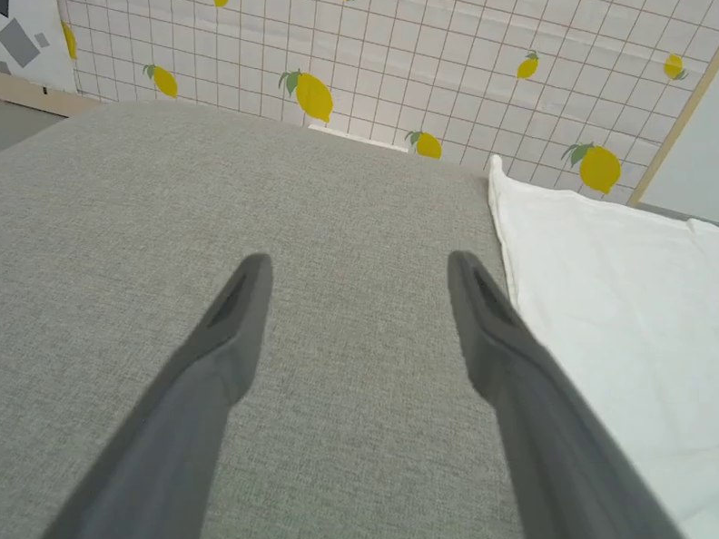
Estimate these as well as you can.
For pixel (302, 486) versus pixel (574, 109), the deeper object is pixel (574, 109).
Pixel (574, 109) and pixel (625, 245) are 22.9 inches apart.
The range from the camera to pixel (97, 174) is 12.0 inches.
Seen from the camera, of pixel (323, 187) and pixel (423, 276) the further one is pixel (323, 187).
